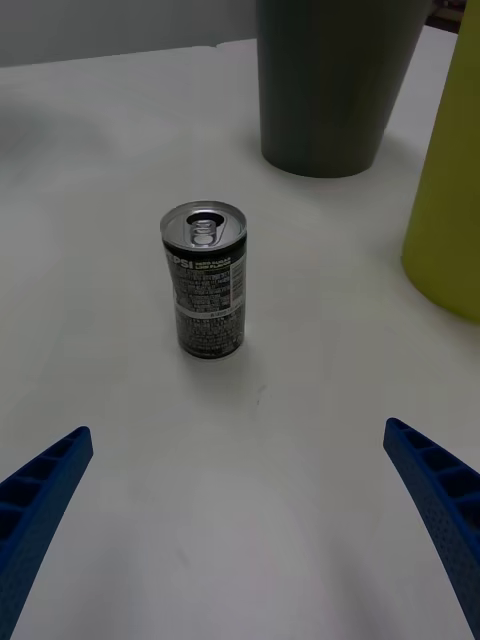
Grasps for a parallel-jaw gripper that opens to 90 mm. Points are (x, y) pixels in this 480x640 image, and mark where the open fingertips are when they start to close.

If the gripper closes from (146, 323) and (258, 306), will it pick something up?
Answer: No

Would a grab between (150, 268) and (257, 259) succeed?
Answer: Yes

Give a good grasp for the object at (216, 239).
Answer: [[147, 263], [260, 261]]

